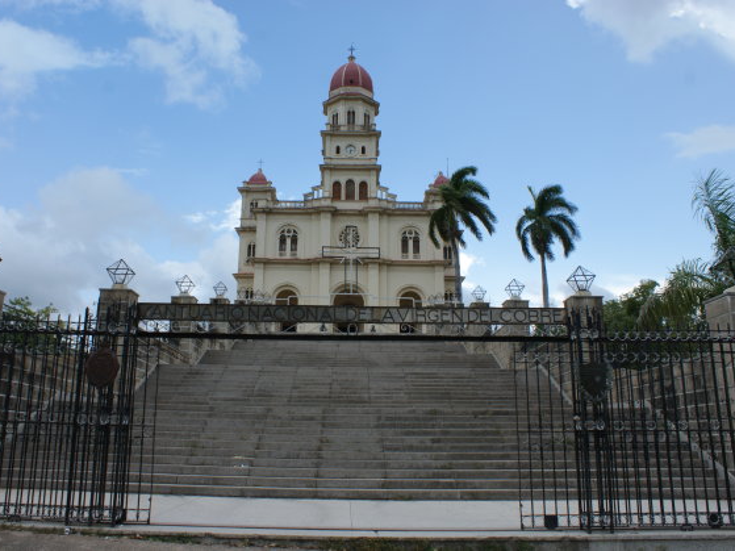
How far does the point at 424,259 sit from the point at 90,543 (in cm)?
3530

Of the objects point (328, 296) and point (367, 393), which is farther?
point (328, 296)

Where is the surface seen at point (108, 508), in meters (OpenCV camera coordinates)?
(-3.11, 2.79, 7.13)

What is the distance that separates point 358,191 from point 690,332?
35.5 metres

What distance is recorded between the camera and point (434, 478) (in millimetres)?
10515

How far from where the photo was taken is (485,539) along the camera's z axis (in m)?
6.36

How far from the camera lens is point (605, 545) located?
6.54 metres

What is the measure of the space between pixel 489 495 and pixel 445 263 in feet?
100

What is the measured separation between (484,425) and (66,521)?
322 inches

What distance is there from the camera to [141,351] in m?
16.8

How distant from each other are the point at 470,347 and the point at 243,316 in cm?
1386

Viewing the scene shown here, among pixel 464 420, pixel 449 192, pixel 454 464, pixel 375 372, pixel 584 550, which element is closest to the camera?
pixel 584 550

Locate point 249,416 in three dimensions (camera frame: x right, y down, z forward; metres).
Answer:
(-2.59, 3.07, 13.05)

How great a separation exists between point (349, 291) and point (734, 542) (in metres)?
33.1

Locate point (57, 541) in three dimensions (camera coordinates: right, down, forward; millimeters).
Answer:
(-3250, 2781, 6212)

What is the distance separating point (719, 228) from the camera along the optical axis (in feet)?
41.7

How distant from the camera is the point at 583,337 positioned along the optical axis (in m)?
7.64

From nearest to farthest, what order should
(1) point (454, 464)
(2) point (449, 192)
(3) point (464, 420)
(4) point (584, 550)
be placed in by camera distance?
1. (4) point (584, 550)
2. (1) point (454, 464)
3. (3) point (464, 420)
4. (2) point (449, 192)

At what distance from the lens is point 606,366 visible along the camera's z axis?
285 inches

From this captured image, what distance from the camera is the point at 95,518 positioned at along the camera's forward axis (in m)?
6.92

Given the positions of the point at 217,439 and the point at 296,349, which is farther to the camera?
the point at 296,349

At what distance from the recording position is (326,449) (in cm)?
1145
